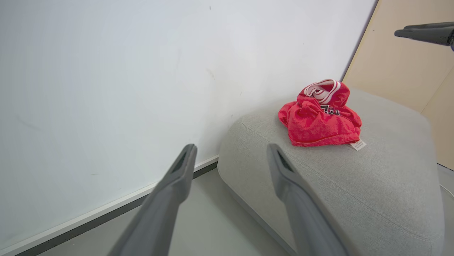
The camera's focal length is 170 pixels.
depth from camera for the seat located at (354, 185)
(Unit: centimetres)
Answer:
roughly 35.0 centimetres
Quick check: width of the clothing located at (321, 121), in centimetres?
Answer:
roughly 15.9 centimetres
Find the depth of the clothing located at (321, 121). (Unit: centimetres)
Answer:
roughly 39.8 centimetres
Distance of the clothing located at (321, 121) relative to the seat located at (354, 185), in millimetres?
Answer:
roughly 151 millimetres
